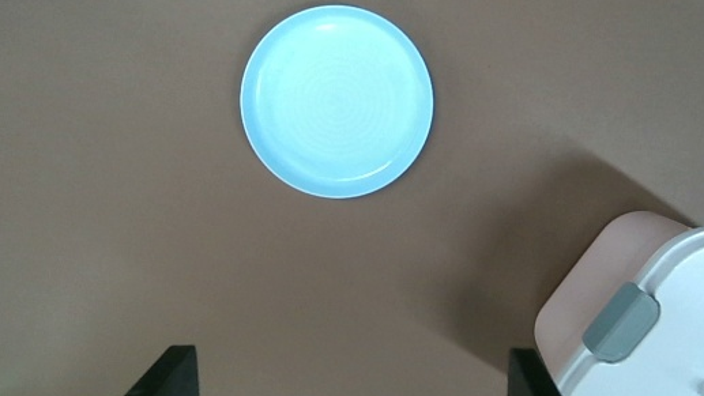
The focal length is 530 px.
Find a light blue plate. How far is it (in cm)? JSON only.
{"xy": [337, 89], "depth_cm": 52.0}
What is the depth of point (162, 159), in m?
0.54
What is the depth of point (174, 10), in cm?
50.4
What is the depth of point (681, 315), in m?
0.42
